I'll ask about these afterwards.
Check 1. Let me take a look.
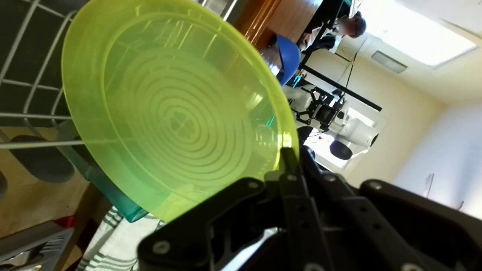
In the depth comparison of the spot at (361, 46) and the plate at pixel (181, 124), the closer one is the plate at pixel (181, 124).
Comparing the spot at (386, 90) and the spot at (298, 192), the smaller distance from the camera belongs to the spot at (298, 192).
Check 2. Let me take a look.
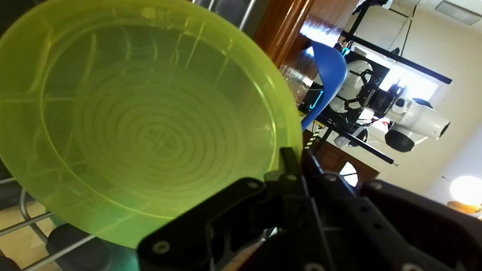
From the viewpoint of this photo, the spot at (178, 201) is 0.23 m away.
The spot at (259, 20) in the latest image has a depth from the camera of 0.29 m.
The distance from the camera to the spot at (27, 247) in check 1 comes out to 0.42 m.
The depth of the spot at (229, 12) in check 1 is 0.38 m.
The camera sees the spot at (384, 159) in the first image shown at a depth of 4.00 m.
